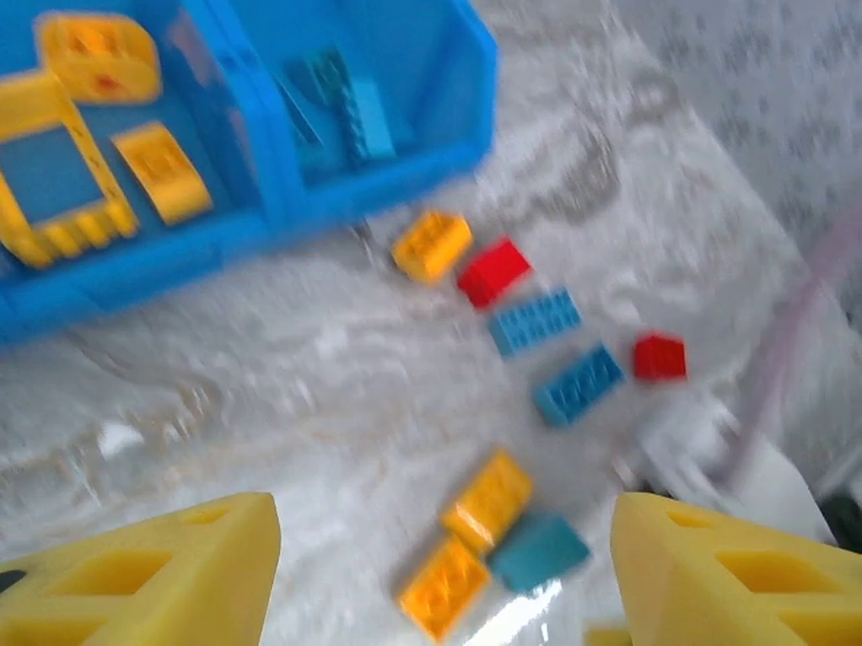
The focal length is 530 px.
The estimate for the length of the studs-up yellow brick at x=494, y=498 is 2.3 inches.
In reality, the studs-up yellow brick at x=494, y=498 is 1.4 inches wide.
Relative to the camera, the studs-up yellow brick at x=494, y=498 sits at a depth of 12.9 inches.
